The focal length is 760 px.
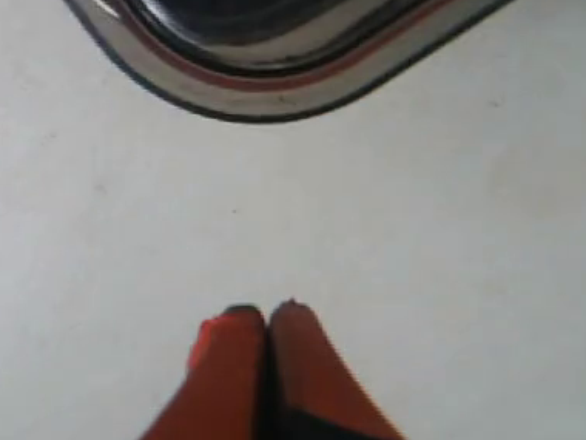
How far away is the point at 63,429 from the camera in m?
0.264

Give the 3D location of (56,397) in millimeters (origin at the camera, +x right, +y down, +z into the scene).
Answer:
(-80, 60, 260)

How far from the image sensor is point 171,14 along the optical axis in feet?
0.515

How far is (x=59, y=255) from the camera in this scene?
9.58 inches

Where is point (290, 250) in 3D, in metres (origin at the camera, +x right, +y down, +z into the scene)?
(-0.001, 0.010, 0.248)

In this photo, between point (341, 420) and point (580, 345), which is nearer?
point (341, 420)

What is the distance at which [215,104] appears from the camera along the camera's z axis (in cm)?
15.8

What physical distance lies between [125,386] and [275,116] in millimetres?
138

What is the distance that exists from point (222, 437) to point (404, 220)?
173mm

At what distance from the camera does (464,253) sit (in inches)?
9.94

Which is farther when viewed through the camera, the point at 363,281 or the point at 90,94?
the point at 363,281

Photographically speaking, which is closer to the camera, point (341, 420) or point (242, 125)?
point (341, 420)

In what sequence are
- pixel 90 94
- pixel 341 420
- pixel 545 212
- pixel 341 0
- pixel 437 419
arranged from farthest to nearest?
pixel 437 419, pixel 545 212, pixel 90 94, pixel 341 0, pixel 341 420

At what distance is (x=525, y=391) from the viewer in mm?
271

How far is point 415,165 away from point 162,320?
0.318 feet

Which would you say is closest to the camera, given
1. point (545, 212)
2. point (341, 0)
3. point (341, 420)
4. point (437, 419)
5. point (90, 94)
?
point (341, 420)

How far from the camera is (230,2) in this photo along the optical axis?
21.7 cm

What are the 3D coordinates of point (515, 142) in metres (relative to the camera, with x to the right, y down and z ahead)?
(0.070, -0.024, 0.241)

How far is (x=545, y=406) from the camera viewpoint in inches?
10.76

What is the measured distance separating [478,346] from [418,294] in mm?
29

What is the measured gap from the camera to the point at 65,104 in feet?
0.746

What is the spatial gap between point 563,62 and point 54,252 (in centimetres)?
17.0

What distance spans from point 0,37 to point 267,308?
119 mm
